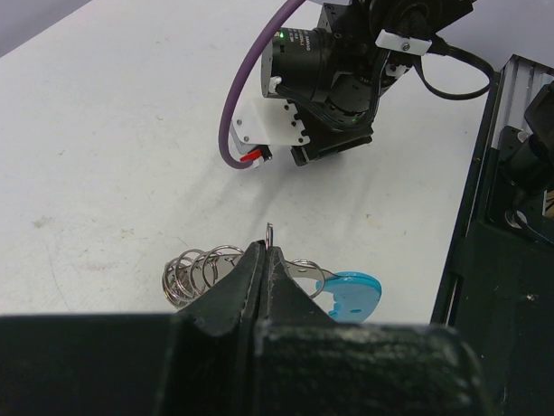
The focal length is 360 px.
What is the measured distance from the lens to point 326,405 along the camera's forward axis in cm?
2.9

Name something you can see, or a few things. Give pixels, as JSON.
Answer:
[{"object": "keyring", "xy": [201, 273]}, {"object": "blue tag", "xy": [352, 294]}]

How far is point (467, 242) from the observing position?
447 millimetres

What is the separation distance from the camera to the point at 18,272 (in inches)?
14.61

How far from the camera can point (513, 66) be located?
65.8cm

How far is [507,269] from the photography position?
429 millimetres

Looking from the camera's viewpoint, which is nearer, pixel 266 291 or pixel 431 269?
pixel 266 291

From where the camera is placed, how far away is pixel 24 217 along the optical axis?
405mm

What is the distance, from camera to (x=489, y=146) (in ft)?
1.770

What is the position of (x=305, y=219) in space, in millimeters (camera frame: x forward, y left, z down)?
(441, -36, 14)

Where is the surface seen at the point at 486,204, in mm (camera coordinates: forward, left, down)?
(477, -284, -4)

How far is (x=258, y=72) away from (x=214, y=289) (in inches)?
21.07

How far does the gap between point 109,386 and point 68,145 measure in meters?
0.517

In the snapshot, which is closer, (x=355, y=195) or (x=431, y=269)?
(x=431, y=269)

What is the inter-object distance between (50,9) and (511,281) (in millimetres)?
810

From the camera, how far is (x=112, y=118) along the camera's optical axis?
49.8 centimetres

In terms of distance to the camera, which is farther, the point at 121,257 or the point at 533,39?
the point at 533,39

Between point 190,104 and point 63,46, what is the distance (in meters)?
0.243
